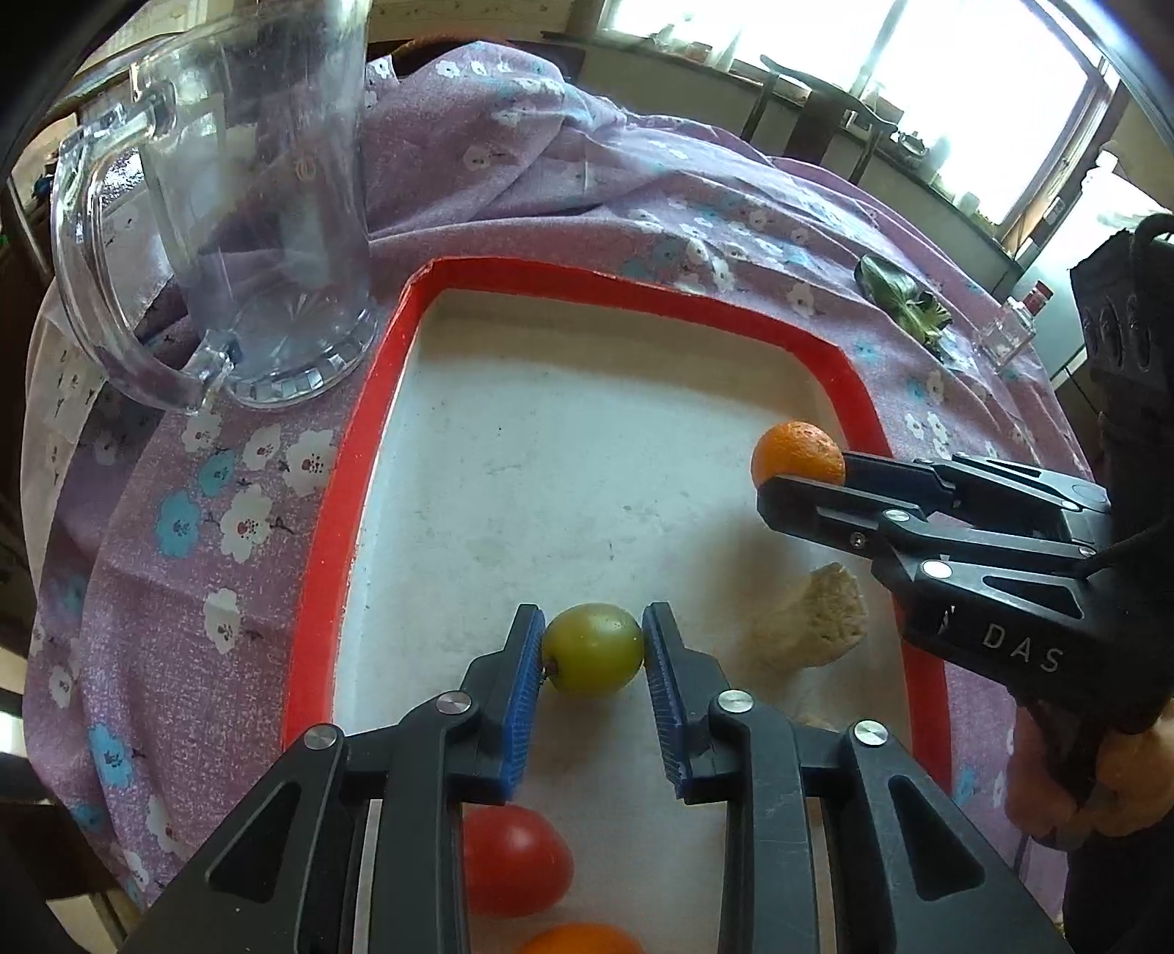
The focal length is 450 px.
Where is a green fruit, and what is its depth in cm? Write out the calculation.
Location: (593, 647)
Opposite edges: (592, 603), (592, 696)
Size in pixels = 696 - 603 = 93 px
True size ~ 2.4 cm
Distance = focal length * true size / size in pixels = 450 * 2.4 / 93 = 11.6 cm
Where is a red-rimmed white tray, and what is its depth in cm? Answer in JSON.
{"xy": [552, 432], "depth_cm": 16.5}
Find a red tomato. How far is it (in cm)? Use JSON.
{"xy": [519, 869], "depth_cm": 7.8}
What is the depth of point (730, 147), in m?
0.555
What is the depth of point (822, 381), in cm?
20.9
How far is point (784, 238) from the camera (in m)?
0.330
